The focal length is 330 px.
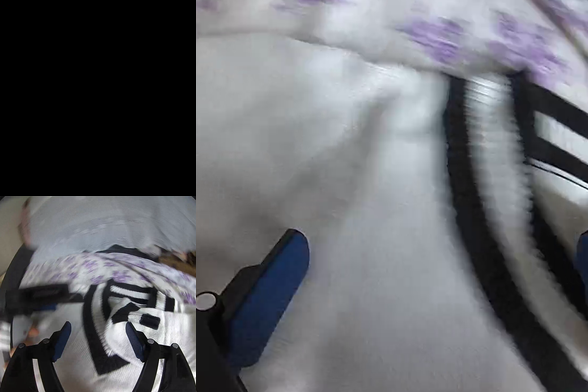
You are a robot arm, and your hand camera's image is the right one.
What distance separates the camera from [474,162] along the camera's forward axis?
16.3 cm

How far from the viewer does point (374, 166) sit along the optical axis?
142mm

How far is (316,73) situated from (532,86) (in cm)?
14.2

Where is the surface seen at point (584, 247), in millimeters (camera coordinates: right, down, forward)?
(64, 20, 96)

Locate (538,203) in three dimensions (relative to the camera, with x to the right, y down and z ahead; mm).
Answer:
(81, 6, 170)

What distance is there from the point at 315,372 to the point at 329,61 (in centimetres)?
13.2

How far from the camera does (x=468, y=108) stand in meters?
0.173

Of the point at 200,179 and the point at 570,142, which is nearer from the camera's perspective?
the point at 200,179

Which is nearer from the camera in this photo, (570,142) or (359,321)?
(359,321)

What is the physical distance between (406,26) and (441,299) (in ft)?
0.521

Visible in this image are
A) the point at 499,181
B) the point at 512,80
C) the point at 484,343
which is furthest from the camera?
the point at 512,80

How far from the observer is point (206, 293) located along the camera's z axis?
0.254 ft

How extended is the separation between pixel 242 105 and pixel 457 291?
12.2 cm

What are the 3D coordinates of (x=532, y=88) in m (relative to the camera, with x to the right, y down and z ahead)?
(0.094, -0.071, 0.196)

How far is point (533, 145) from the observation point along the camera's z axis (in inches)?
7.06

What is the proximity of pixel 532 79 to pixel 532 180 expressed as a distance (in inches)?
3.16

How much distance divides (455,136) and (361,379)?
0.404ft

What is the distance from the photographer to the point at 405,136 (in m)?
0.152

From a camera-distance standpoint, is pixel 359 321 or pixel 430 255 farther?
pixel 430 255

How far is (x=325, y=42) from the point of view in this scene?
0.512 ft

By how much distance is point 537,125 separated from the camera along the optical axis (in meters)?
0.186

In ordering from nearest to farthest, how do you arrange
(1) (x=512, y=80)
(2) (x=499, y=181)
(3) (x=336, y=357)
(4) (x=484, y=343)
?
(3) (x=336, y=357) → (4) (x=484, y=343) → (2) (x=499, y=181) → (1) (x=512, y=80)

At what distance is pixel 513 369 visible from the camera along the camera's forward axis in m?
0.130
